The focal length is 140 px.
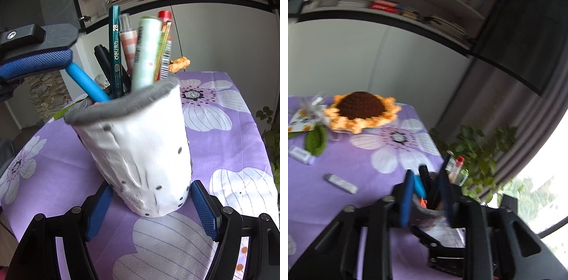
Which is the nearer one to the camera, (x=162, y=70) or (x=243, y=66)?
(x=162, y=70)

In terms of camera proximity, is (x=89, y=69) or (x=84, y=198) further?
(x=89, y=69)

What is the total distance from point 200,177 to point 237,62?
647 millimetres

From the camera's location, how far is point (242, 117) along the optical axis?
0.174 metres

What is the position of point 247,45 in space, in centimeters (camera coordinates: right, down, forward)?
(46.6, -43.9, 37.6)

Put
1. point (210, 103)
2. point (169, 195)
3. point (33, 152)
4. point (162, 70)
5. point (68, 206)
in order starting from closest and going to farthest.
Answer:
point (162, 70) < point (169, 195) < point (68, 206) < point (210, 103) < point (33, 152)

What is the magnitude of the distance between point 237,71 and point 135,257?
742 mm

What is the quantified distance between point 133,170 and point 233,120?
18.5cm

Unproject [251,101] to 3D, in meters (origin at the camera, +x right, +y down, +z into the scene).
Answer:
(0.576, -0.210, 0.543)

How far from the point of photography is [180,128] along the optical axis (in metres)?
0.067

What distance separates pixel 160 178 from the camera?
0.242ft

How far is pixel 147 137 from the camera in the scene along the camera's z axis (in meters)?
0.058

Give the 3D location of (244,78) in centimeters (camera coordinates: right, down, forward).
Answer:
(49.6, -30.8, 48.7)

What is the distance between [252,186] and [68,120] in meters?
0.154

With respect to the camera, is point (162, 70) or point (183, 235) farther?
point (183, 235)

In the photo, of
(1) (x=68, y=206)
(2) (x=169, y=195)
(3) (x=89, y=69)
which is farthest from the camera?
(3) (x=89, y=69)

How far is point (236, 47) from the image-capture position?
41.2 centimetres

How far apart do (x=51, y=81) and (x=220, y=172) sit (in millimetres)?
1334

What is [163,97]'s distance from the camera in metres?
0.055

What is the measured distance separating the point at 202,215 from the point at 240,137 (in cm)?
12.4

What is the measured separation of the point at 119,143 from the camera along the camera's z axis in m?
0.058

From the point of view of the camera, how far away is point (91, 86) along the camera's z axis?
0.254ft

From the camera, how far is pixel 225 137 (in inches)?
6.16
